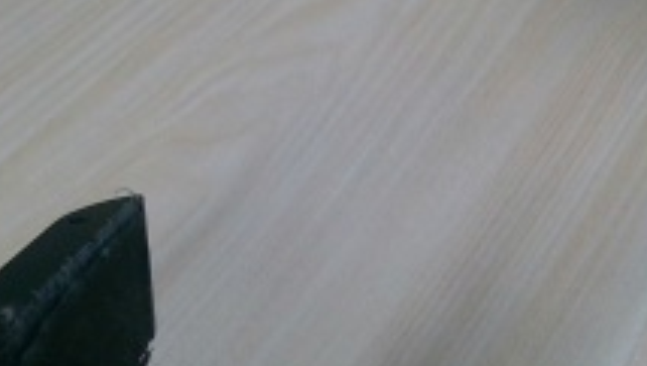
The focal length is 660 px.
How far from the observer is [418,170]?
8.00 inches

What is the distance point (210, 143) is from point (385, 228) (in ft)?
0.20

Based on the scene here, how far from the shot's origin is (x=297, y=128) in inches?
8.38

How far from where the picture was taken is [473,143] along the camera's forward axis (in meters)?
0.21

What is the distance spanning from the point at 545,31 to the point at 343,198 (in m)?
0.10

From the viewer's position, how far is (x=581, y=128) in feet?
0.69

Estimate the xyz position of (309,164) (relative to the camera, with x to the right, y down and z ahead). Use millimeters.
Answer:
(-4, -6, 206)

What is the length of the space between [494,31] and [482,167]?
5.8 centimetres

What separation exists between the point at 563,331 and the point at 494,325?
0.75 inches

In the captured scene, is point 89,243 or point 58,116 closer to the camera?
point 89,243

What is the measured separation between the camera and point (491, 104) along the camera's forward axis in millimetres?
215

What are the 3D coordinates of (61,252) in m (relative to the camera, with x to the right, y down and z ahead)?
(-0.031, 0.008, 0.079)

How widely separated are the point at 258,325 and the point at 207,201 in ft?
0.14

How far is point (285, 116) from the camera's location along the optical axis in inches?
8.48

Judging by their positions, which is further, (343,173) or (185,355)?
(343,173)

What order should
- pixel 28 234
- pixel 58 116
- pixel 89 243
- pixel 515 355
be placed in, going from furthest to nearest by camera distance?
pixel 58 116 → pixel 28 234 → pixel 515 355 → pixel 89 243

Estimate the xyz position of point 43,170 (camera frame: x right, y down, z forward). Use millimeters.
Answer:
(-86, -4, 207)

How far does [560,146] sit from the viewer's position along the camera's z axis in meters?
0.21

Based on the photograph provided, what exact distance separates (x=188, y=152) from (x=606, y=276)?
13.1 centimetres

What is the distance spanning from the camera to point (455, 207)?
197 millimetres

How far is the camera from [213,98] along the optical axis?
0.22 metres

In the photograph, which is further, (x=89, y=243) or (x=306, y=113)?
(x=306, y=113)

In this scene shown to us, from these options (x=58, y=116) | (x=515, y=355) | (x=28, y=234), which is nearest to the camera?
(x=515, y=355)
